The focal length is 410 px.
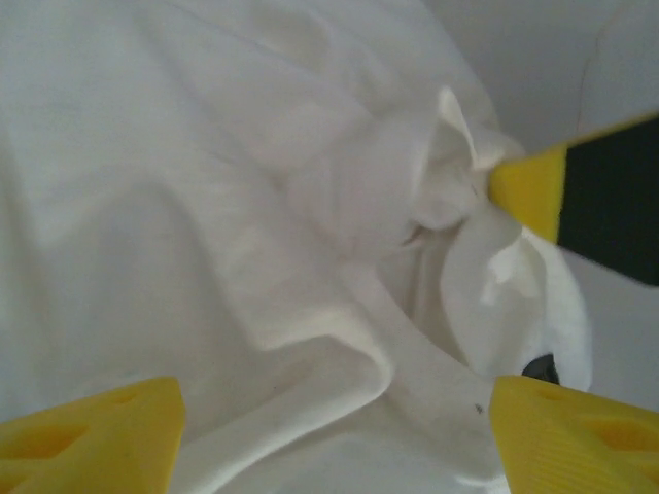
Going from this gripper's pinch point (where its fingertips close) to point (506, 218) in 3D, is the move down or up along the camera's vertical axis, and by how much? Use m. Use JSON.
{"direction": "up", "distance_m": 0.047}

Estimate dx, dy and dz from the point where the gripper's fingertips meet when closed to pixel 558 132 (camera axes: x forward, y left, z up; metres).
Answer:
(0.172, -0.150, 0.111)

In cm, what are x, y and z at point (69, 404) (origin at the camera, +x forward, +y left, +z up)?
(7.7, 5.0, -3.1)

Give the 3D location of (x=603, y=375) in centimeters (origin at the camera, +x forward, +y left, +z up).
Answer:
(27.8, -19.0, -8.9)

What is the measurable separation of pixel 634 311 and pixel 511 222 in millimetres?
186

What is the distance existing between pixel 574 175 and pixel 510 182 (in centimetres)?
2.7

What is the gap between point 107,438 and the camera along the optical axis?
2.61 inches

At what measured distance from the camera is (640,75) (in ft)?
0.992

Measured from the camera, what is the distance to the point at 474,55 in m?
0.240

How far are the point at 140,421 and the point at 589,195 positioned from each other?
0.483ft

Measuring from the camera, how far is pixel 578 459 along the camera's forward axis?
0.063 meters

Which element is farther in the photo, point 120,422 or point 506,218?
point 506,218

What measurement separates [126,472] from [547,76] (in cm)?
30.3

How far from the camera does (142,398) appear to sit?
0.080 metres

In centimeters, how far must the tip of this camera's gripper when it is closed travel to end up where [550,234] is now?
10.4

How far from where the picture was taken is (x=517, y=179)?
158 millimetres

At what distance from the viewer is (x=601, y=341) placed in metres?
0.277

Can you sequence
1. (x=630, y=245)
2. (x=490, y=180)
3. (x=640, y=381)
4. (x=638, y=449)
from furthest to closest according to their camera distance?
(x=640, y=381) > (x=490, y=180) > (x=630, y=245) > (x=638, y=449)

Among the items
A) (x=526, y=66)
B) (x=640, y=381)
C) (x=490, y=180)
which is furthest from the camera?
(x=640, y=381)

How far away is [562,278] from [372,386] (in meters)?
0.130

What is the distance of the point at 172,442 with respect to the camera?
0.090 meters

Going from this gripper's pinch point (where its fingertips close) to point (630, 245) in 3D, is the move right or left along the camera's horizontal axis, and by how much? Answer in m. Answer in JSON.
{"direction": "right", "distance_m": 0.098}

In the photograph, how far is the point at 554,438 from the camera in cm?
6.9

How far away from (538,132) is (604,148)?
142mm

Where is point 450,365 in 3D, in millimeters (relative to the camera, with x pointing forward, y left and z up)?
(168, -50, -50)

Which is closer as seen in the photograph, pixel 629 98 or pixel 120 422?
pixel 120 422

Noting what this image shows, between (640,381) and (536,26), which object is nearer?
(536,26)
